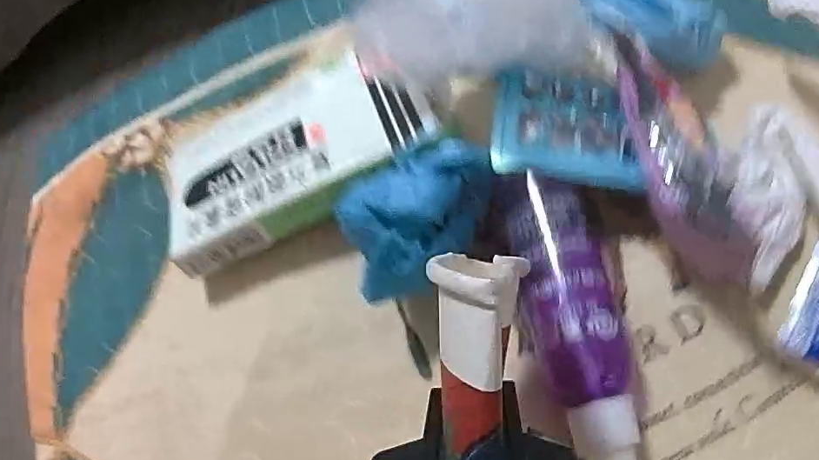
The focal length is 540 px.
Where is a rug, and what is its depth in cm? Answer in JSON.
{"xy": [221, 406], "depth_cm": 20.0}
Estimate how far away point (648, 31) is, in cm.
21.9
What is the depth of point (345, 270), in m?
0.22
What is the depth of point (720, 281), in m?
0.20
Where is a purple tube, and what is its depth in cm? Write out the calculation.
Location: (569, 308)
Endpoints: (535, 351), (623, 324)
Apparent size = √((623 - 535)² + (351 - 324)²) = 92 px
True size ≈ 3.1 cm
Depth = focal length · true size / apparent size = 540 · 3.1 / 92 = 18.2 cm
